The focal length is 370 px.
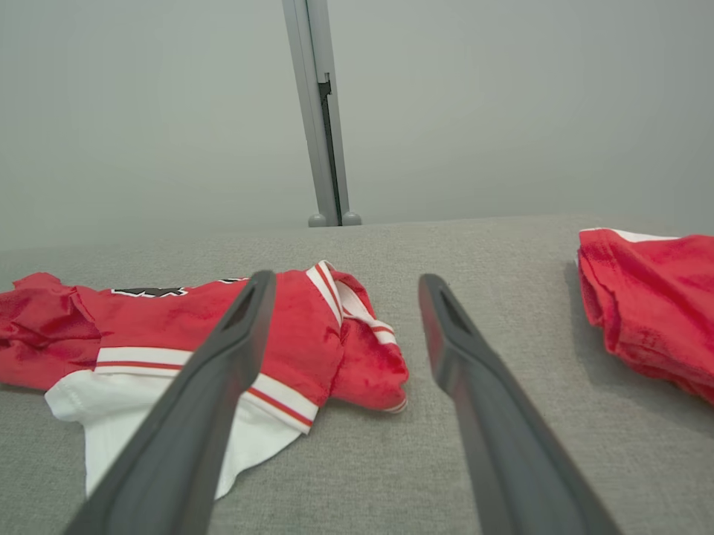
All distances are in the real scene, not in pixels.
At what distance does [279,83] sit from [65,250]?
0.409 meters

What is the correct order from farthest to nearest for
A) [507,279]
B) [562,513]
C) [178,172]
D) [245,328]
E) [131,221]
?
[131,221] → [178,172] → [507,279] → [245,328] → [562,513]

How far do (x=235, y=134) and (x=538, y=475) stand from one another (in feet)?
2.318

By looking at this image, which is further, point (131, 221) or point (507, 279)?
point (131, 221)

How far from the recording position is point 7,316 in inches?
10.51

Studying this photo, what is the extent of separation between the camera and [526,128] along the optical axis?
1.996 feet

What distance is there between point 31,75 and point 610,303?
931mm

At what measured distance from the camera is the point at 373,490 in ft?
0.611

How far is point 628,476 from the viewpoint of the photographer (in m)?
0.181

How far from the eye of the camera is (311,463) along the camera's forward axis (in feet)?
0.655

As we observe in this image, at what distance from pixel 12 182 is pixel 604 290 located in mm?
1076

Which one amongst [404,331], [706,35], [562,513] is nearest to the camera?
[562,513]

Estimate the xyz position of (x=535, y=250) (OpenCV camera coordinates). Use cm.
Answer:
(17.3, -1.7, 35.3)

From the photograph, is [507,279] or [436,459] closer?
[436,459]

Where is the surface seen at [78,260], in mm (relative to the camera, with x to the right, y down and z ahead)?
(-345, -9, 436)

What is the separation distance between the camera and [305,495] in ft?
0.614

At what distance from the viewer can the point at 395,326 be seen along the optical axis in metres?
0.276

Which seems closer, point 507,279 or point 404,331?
point 404,331

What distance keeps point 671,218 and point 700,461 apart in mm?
663

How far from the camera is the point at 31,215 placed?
0.803 m

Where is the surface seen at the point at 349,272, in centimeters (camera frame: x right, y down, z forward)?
(-0.8, 0.4, 34.4)

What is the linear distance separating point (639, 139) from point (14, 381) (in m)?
0.855

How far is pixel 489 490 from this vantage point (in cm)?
6.2
